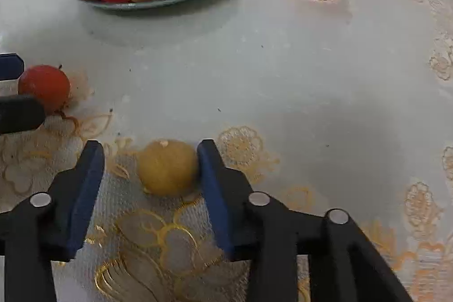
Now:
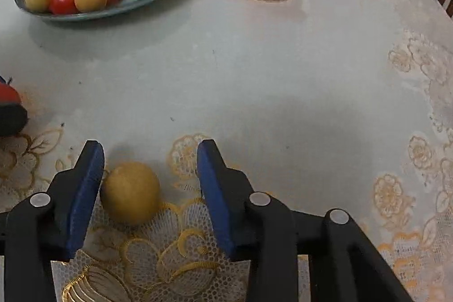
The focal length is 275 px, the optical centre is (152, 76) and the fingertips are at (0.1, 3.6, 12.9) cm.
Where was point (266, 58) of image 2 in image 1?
[311, 55]
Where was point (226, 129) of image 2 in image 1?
[269, 123]
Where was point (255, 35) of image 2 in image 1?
[301, 31]
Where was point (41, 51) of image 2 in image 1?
[91, 38]
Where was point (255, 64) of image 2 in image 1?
[300, 60]
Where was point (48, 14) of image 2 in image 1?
[99, 2]
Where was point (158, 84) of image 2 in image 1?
[206, 75]
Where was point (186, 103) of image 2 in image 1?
[232, 95]
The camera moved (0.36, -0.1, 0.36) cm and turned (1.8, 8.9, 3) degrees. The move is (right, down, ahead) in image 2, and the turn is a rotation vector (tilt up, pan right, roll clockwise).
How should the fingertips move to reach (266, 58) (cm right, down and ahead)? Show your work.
Same point in image 1: (311, 55)
Lens distortion: too large to triangulate
Estimated depth ~ 17.2 cm
Right of the camera ~ 7.6 cm
Down from the camera ~ -1.2 cm
Offset = (right, down, depth) - fingertips = (7.6, -1.2, 17.2) - (0.1, 3.6, 12.9) = (7.5, -4.8, 4.3) cm
If I closed now, would that point be between the fingertips? no
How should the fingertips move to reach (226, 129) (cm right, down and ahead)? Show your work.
Same point in image 1: (269, 123)
Lens distortion: too large to triangulate
Estimated depth ~ 13.9 cm
Right of the camera ~ 3.9 cm
Down from the camera ~ 2.8 cm
Offset = (right, down, depth) - fingertips = (3.9, 2.8, 13.9) - (0.1, 3.6, 12.9) = (3.8, -0.8, 1.0) cm
If I closed now, would that point be between the fingertips? maybe
